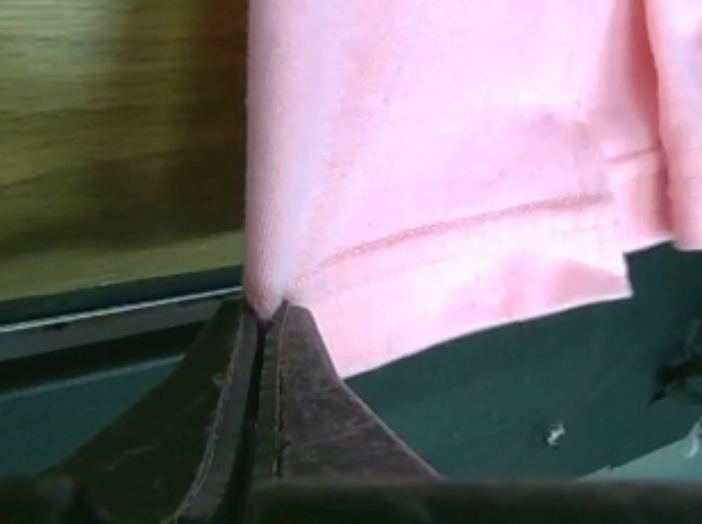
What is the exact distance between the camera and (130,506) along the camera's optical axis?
0.227ft

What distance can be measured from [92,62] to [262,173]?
0.032 m

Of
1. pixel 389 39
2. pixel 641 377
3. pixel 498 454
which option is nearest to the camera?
pixel 389 39

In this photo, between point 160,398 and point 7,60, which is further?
point 7,60

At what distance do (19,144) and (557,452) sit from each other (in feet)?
0.881

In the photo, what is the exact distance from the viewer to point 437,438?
28.3 cm

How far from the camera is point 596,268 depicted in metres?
0.225

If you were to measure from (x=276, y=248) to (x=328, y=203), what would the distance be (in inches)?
0.84

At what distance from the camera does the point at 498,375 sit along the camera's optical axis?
283 mm

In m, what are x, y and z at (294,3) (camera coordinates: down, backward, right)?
(-0.040, -0.137, -0.009)

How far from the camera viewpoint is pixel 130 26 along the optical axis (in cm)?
13.6

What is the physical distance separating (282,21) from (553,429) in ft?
0.779

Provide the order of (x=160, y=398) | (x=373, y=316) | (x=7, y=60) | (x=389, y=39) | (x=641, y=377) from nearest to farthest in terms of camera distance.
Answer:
1. (x=160, y=398)
2. (x=7, y=60)
3. (x=389, y=39)
4. (x=373, y=316)
5. (x=641, y=377)

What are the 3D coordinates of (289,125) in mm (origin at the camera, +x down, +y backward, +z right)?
(-23, -146, -10)

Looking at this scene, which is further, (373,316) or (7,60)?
(373,316)

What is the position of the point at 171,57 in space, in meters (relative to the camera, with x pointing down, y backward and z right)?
(-0.034, -0.144, -0.030)

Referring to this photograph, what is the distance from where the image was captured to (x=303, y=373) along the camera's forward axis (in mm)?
110

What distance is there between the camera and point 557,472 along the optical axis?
364 millimetres

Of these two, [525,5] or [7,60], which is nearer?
[7,60]

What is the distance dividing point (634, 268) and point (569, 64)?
0.380 feet

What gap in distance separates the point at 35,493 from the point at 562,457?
33.7cm

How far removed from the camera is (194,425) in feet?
0.304

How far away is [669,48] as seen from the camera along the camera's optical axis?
0.215 meters
